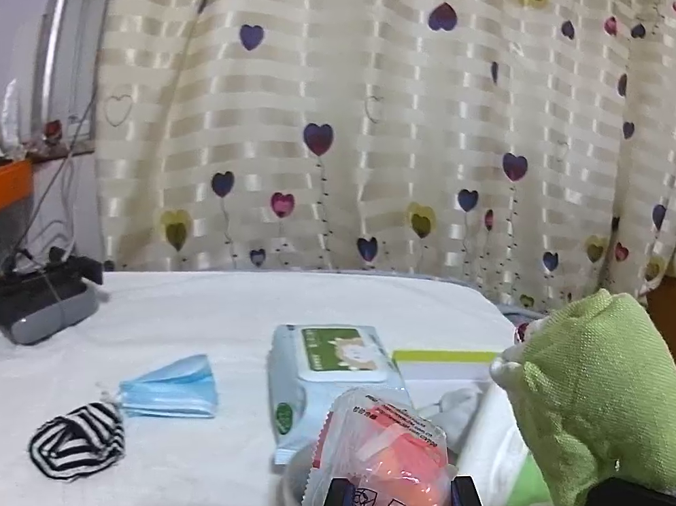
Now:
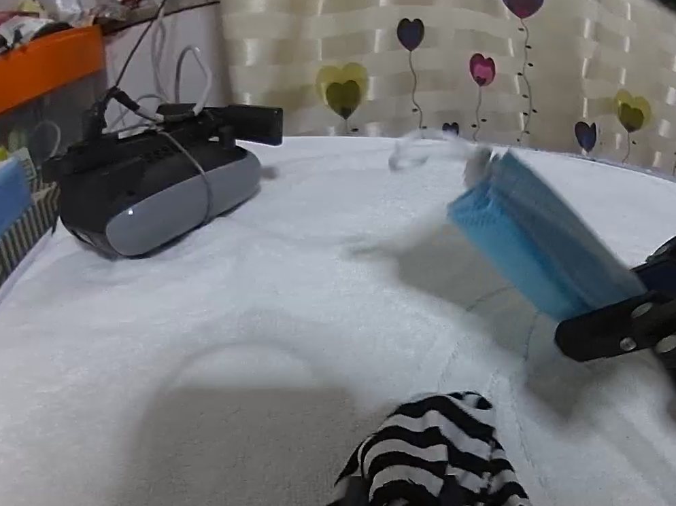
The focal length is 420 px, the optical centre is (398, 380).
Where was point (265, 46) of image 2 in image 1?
[122, 203]
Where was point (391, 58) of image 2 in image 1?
[208, 205]
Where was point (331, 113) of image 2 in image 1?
[169, 247]
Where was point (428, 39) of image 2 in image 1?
[237, 186]
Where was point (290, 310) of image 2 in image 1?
[79, 376]
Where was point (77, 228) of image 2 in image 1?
out of view
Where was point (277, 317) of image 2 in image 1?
[73, 379]
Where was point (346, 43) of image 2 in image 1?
[179, 194]
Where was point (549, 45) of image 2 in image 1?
[338, 175]
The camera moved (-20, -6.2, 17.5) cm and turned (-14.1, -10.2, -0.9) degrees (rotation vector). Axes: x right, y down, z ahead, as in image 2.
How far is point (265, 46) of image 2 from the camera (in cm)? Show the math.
Match in image 1: (122, 203)
Lens distortion: too large to triangulate
Depth ~ 32.5 cm
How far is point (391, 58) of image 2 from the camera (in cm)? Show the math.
Match in image 1: (208, 205)
Lens distortion: too large to triangulate
Depth ~ 40.0 cm
